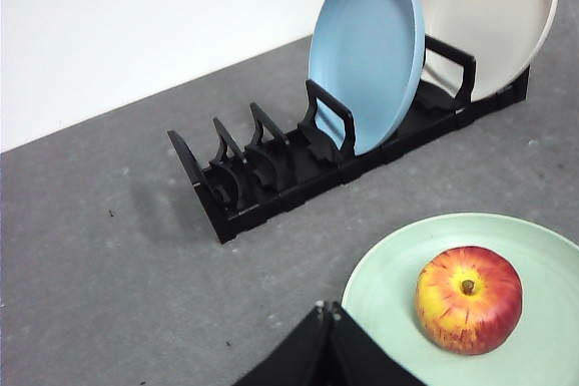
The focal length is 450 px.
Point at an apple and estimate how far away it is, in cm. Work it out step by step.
Position in the image: (468, 297)
Endpoints: (468, 246), (468, 354)
Apparent size = 354 - 246 = 108 px
Real size ~ 7.9 cm
Distance = focal length * real size / apparent size = 450 * 7.9 / 108 = 32.9 cm
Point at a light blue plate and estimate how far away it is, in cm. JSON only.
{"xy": [368, 41], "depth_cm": 50.2}
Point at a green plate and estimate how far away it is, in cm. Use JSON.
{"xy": [568, 352], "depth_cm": 31.6}
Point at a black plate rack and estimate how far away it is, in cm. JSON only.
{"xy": [247, 184], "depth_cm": 49.6}
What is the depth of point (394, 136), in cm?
51.0
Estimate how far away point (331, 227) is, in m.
0.459
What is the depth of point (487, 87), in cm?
51.7
